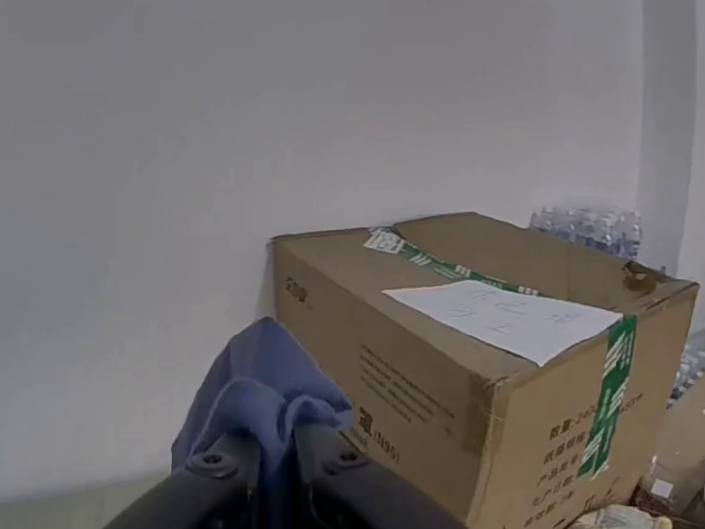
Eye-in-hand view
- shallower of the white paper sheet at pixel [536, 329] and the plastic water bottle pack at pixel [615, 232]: the white paper sheet
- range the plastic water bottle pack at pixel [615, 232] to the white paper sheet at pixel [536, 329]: 48 inches
